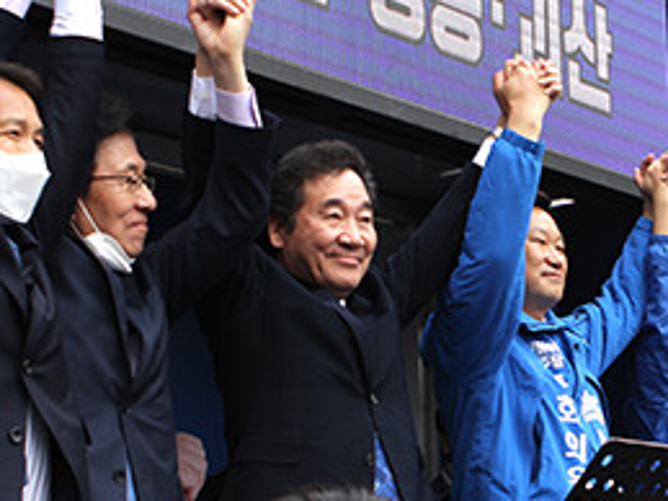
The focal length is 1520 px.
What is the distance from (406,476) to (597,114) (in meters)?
2.18

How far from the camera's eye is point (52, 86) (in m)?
3.19

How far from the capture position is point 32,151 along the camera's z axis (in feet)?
9.93

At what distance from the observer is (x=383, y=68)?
4.65m

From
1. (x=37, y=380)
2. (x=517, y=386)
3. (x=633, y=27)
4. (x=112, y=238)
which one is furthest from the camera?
(x=633, y=27)

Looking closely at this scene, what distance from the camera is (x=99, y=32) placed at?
3.22 meters

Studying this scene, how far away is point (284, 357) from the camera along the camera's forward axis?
11.6 ft

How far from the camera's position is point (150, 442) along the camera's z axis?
3.15m

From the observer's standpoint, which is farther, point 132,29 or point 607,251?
point 607,251

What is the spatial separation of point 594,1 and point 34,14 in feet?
7.87

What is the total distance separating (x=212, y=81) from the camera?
363 cm

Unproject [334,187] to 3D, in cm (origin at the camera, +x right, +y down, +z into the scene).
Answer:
(0, -16, 384)

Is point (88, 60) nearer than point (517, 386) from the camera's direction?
Yes

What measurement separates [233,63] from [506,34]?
1832mm

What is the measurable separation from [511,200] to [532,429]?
630mm

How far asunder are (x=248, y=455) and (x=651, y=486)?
0.91m

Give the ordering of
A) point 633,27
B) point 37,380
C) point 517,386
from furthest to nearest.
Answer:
point 633,27
point 517,386
point 37,380

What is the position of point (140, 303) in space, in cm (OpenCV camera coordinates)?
(-41, 11, 334)

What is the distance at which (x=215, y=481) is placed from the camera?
3.68 meters

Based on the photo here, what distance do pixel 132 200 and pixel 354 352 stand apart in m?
0.63

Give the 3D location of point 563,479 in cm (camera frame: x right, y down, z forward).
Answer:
(60, 60, 395)

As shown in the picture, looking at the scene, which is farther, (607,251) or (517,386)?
(607,251)

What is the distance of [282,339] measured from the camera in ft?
11.7
